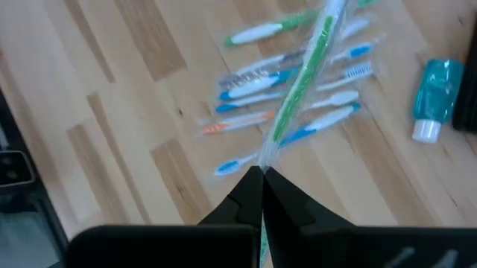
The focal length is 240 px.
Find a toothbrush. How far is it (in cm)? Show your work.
Location: (277, 78)
Edge pixels: (219, 98), (293, 72)
Size in the image = √((293 − 219)² + (98 − 72)²) = 78 px
True size ≈ 9.2 cm
Distance = focal length × true size / size in the image = 240 × 9.2 / 78 = 28.3 cm
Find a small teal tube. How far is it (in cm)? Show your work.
Location: (436, 97)
Edge pixels: (423, 142), (447, 59)
Size in the image = √((447 − 423)² + (142 − 59)²) = 86 px
True size ≈ 9.5 cm
Distance = focal length × true size / size in the image = 240 × 9.5 / 86 = 26.5 cm
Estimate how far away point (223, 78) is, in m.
0.295
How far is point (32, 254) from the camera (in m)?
0.302
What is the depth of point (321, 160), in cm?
28.3
